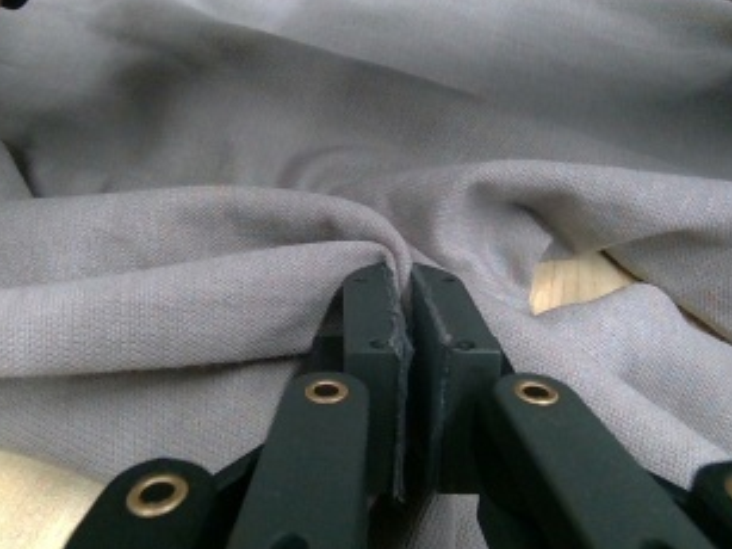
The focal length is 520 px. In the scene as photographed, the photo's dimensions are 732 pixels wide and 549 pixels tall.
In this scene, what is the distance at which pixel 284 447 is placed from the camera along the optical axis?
0.060 meters

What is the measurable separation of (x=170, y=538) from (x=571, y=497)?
0.040 metres

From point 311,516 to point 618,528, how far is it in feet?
0.096

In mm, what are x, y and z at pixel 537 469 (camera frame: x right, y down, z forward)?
(19, 22, 58)

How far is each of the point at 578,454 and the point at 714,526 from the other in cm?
1.5

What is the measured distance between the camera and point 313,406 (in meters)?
0.067

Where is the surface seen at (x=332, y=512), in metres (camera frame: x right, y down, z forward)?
(-0.003, 0.023, 0.051)

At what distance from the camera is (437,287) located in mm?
97

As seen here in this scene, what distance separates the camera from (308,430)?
0.062m

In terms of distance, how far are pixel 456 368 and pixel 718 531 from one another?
1.36 inches

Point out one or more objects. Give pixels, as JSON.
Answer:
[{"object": "cloth", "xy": [206, 227]}]

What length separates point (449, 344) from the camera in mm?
78

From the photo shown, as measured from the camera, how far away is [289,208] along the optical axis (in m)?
0.125

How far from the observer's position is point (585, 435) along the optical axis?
0.062 meters

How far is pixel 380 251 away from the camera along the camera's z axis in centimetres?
11.7
